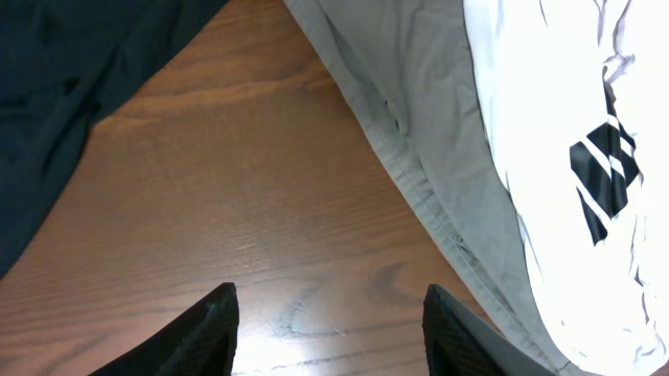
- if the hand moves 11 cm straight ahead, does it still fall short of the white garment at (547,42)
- yes
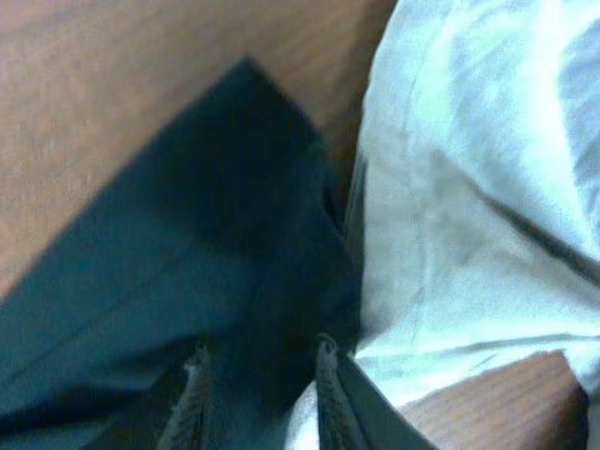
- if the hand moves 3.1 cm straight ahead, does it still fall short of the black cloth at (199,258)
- yes
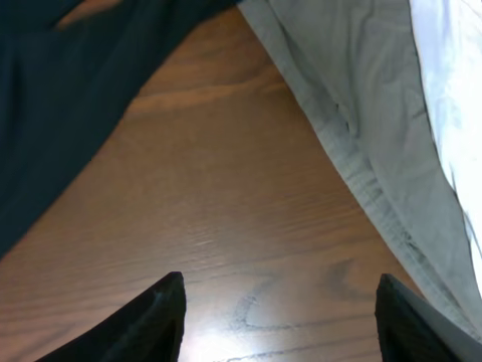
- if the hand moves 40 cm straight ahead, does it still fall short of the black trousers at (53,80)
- no
